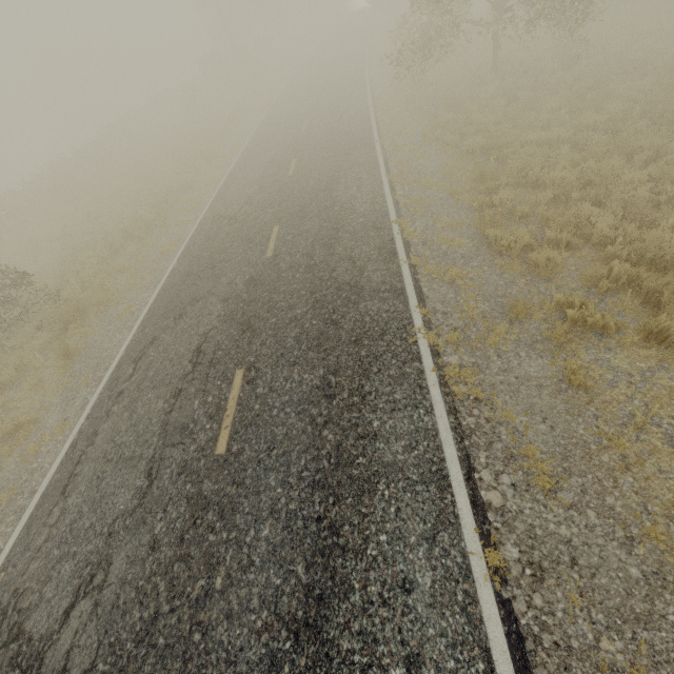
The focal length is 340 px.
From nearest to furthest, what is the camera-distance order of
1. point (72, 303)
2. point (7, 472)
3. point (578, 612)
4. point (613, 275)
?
point (578, 612) → point (613, 275) → point (7, 472) → point (72, 303)

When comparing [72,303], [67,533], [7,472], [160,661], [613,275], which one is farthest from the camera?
[72,303]

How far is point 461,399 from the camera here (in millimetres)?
5398

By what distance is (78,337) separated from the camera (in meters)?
9.73

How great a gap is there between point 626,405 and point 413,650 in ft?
13.8

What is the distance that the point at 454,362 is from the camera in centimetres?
596

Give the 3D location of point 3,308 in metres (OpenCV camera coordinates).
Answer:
(-10.04, -0.87, 10.15)

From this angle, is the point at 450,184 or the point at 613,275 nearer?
the point at 613,275

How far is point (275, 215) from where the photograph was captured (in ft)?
37.3

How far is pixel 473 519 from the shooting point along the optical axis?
13.7ft

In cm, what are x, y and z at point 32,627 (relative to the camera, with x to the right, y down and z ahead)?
(-412, 392, 455)

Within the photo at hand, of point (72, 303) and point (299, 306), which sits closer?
point (299, 306)

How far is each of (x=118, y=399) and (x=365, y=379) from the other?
5.40 m

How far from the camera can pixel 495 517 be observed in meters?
4.24

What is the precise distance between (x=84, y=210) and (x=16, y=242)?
12.5ft

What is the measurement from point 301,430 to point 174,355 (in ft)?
13.1

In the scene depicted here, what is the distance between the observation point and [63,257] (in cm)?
1448

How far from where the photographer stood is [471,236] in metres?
8.35

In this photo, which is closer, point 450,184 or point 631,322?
point 631,322

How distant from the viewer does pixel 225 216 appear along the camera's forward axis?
41.2ft
